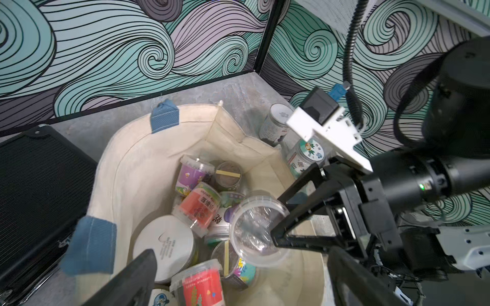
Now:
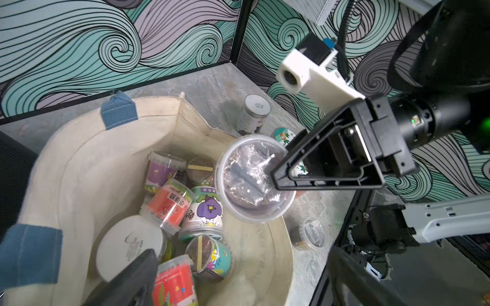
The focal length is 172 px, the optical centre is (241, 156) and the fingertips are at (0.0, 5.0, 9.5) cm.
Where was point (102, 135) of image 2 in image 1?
[147, 138]
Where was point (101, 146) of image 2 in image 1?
[146, 148]
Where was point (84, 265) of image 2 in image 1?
[125, 259]
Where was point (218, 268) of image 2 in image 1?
[244, 276]
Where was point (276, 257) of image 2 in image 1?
[304, 270]
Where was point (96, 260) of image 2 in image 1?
[133, 255]
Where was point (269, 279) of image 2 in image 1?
[297, 292]
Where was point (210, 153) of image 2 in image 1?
[239, 160]
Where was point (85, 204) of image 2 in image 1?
[128, 201]
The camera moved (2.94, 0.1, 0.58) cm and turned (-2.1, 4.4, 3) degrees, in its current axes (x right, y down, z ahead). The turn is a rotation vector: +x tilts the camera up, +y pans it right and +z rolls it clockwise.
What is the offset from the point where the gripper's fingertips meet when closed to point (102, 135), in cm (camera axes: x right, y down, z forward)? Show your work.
Match in image 1: (147, 138)
Lens distortion: small
Corrected for the turn = (147, 138) rotated by (2.1, -4.4, -3) degrees = (128, 136)
Shift in x = 128 - 102 = 26 px
Pixels from centre = 128 - 241 = -113 px
Depth = (focal length · move right - pixels from centre · move ahead) / shift = (172 · 2.94 - (-113) · 0.58) / 26 = (505.68 - (-65.54)) / 26 = 571.22 / 26 = 22.0 cm
Right of the camera ≈ -17.9 cm
Down from the camera ≈ -2.5 cm
From the fingertips = (right, down, depth) - fingertips = (-17.9, -2.5, 22.0) - (0.0, 5.0, 9.5) = (-17.9, -7.5, 12.5) cm
Is that point where the fingertips would close? no
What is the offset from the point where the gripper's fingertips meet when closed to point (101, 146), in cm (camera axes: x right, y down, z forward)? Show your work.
Match in image 1: (146, 148)
Lens distortion: small
Corrected for the turn = (146, 148) rotated by (2.1, -4.4, -3) degrees = (127, 147)
Shift in x = 127 - 101 = 26 px
Pixels from centre = 127 - 241 = -114 px
Depth = (focal length · move right - pixels from centre · move ahead) / shift = (172 · 2.94 - (-114) · 0.58) / 26 = (505.68 - (-66.12)) / 26 = 571.8 / 26 = 22.0 cm
Right of the camera ≈ -18.0 cm
Down from the camera ≈ -1.1 cm
From the fingertips = (right, down, depth) - fingertips = (-18.0, -1.1, 22.0) - (0.0, 5.0, 9.5) = (-18.0, -6.1, 12.5) cm
Is that point where the fingertips would close? no
